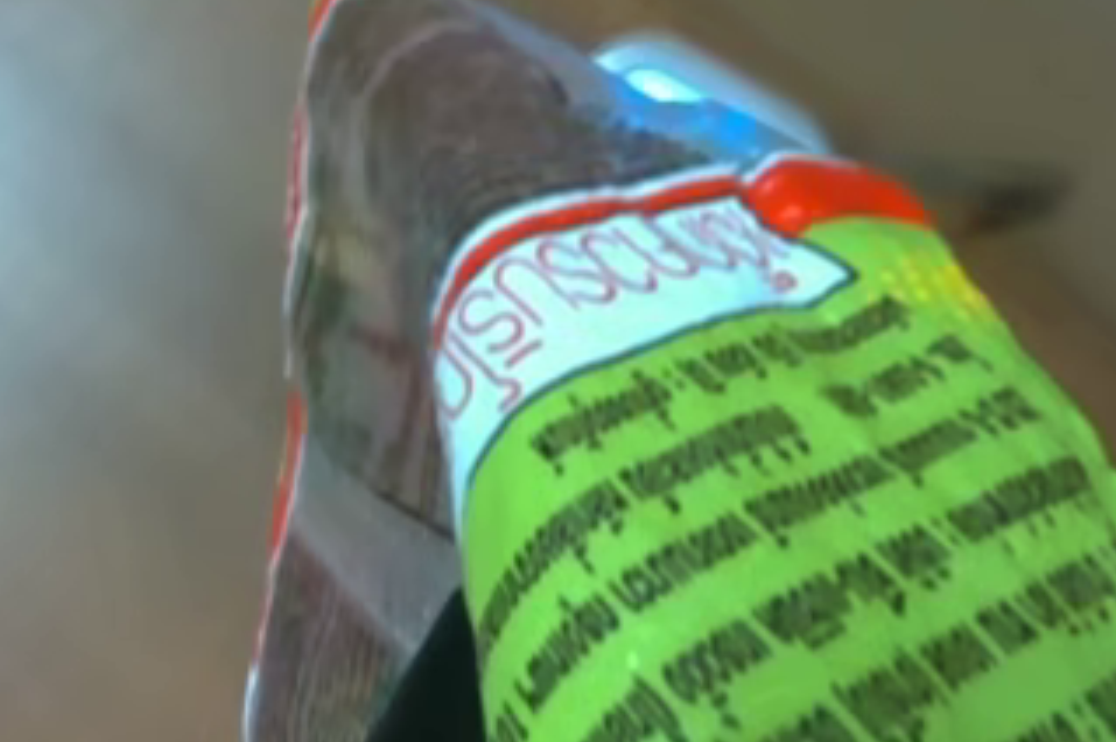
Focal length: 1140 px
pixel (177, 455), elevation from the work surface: 0 mm
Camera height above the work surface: 392 mm
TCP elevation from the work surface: 293 mm
